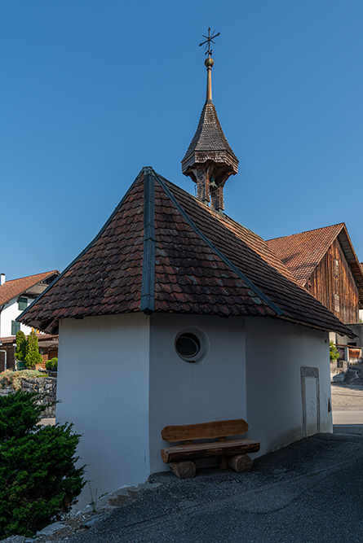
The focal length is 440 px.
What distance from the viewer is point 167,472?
20.3 feet

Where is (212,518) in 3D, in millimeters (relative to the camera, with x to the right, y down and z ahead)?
(323, 2575, 4598)

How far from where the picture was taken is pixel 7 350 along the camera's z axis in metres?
31.1

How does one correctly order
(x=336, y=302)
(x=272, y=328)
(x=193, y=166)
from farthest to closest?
1. (x=336, y=302)
2. (x=193, y=166)
3. (x=272, y=328)

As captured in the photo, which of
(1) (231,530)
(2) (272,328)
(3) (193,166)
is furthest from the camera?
(3) (193,166)

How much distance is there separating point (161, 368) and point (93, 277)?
79.9 inches

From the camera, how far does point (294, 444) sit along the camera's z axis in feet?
27.8

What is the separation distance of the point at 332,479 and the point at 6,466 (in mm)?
4202

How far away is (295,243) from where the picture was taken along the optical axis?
26.8 meters

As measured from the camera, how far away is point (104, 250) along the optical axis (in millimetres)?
7914

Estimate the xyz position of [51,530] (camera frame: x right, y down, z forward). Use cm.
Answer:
(-129, 258, 438)

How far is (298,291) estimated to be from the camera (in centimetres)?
1055

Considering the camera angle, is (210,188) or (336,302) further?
(336,302)

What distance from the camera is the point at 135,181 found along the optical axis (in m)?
8.91

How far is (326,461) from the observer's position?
714 cm

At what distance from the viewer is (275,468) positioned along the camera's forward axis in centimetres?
666

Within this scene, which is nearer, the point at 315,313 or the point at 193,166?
the point at 315,313

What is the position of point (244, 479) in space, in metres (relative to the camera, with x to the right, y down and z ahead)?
(0.85, 2.81, 5.96)

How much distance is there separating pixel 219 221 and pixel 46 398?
1312 centimetres

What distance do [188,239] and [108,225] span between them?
1.77 metres

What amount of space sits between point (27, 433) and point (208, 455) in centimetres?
240

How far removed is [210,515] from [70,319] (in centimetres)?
425

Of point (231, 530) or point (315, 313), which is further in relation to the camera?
point (315, 313)
